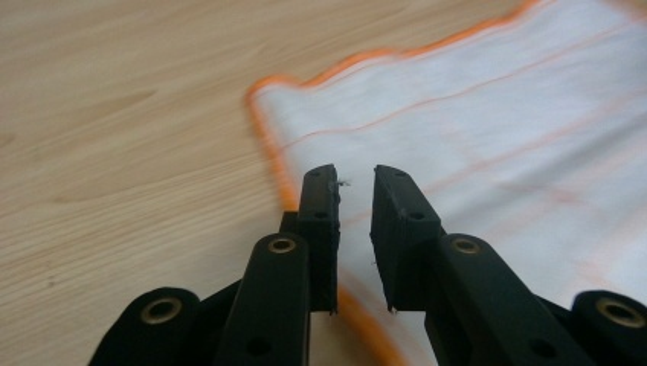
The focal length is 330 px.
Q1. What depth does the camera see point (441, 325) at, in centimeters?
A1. Depth: 6.7 cm.

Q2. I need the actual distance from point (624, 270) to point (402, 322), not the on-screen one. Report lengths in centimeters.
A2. I'd say 9.8 cm.

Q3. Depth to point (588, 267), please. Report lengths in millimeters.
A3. The camera is 138 mm from point (588, 267).

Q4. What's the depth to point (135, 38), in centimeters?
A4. It's about 21.8 cm away.

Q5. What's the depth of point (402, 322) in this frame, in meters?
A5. The camera is 0.125 m from point (402, 322).

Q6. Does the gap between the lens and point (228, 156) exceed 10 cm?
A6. Yes.

